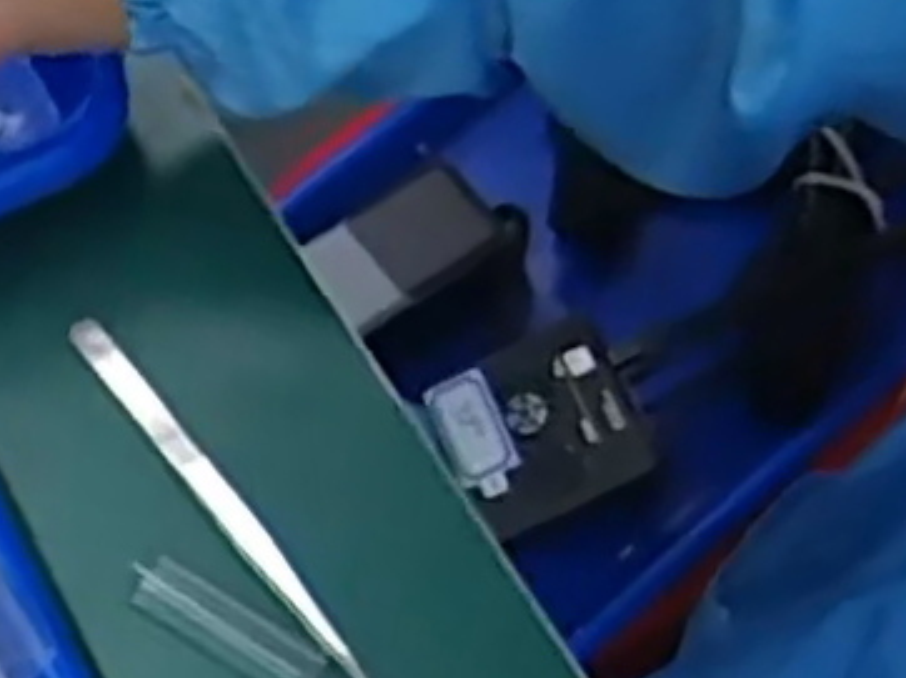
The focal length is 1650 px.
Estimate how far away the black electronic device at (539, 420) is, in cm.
68.8
